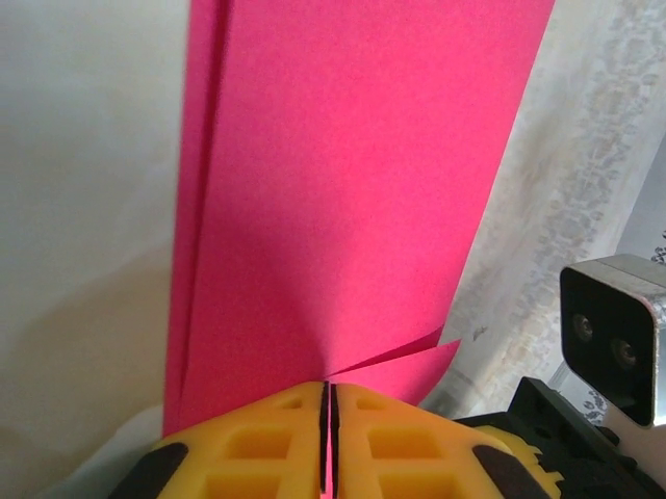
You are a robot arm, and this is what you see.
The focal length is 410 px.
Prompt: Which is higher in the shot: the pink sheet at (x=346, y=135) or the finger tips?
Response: the pink sheet at (x=346, y=135)

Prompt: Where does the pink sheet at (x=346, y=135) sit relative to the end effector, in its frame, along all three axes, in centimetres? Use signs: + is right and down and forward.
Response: [0.3, -5.9, 0.2]

